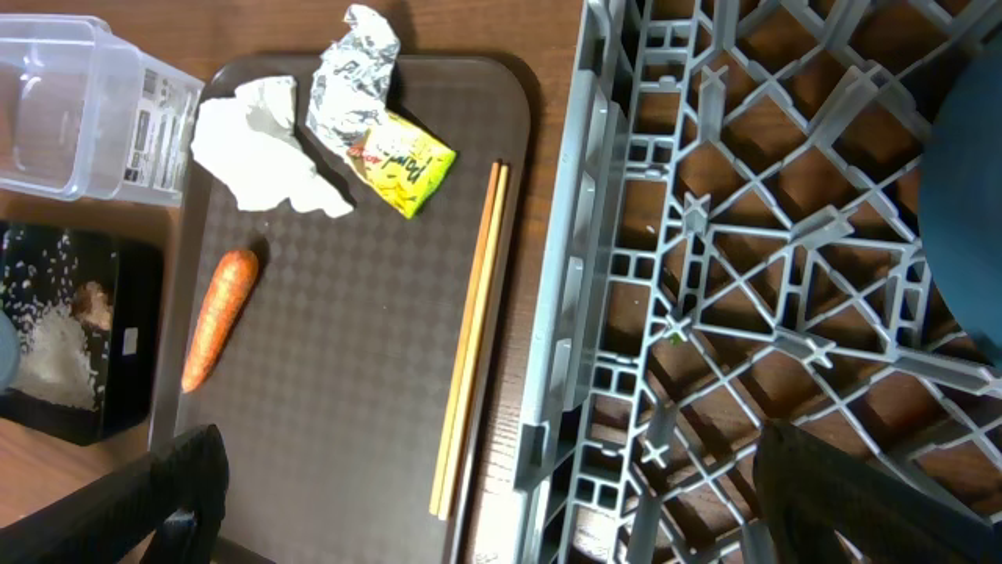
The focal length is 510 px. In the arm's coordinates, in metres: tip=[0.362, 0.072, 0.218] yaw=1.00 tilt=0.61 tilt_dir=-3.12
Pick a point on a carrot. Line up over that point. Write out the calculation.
Carrot: at (235, 276)
Going straight down, the gripper lands at: (631, 363)
Error right in the image ≈ -0.296 m
Error up in the image ≈ 0.055 m
Image right, in the arm's axes = (cos(yaw), sin(yaw)) = (cos(1.00), sin(1.00)) = (0.540, 0.841)
Image up, in the arm's axes = (-sin(yaw), cos(yaw)) = (-0.841, 0.540)
Move = error right * image right + error up * image up = -0.296 * (0.540, 0.841) + 0.055 * (-0.841, 0.540) = (-0.206, -0.219) m
Target = tip + move = (0.362, 0.072) + (-0.206, -0.219) = (0.156, -0.147) m
Length of the move = sqrt((-0.206)^2 + (-0.219)^2) = 0.301 m
Lined up already (within 0.02 m)? 0.301 >= 0.02, so no
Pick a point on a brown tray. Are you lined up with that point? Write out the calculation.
Brown tray: at (321, 397)
Going straight down, the gripper lands at: (631, 363)
Error right in the image ≈ -0.230 m
Error up in the image ≈ -0.036 m
Image right, in the arm's axes = (cos(yaw), sin(yaw)) = (cos(1.00), sin(1.00)) = (0.540, 0.841)
Image up, in the arm's axes = (-sin(yaw), cos(yaw)) = (-0.841, 0.540)
Move = error right * image right + error up * image up = -0.230 * (0.540, 0.841) + (-0.036) * (-0.841, 0.540) = (-0.094, -0.213) m
Target = tip + move = (0.362, 0.072) + (-0.094, -0.213) = (0.268, -0.141) m
Length of the move = sqrt((-0.094)^2 + (-0.213)^2) = 0.233 m
Lined up (within 0.02 m)? 0.233 >= 0.02, so no
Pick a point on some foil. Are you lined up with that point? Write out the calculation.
Foil: at (349, 88)
Going straight down, the gripper lands at: (631, 363)
Error right in the image ≈ -0.188 m
Error up in the image ≈ 0.185 m
Image right, in the arm's axes = (cos(yaw), sin(yaw)) = (cos(1.00), sin(1.00)) = (0.540, 0.841)
Image up, in the arm's axes = (-sin(yaw), cos(yaw)) = (-0.841, 0.540)
Move = error right * image right + error up * image up = -0.188 * (0.540, 0.841) + 0.185 * (-0.841, 0.540) = (-0.257, -0.058) m
Target = tip + move = (0.362, 0.072) + (-0.257, -0.058) = (0.105, 0.014) m
Length of the move = sqrt((-0.257)^2 + (-0.058)^2) = 0.263 m
Lined up (within 0.02 m)? 0.263 >= 0.02, so no
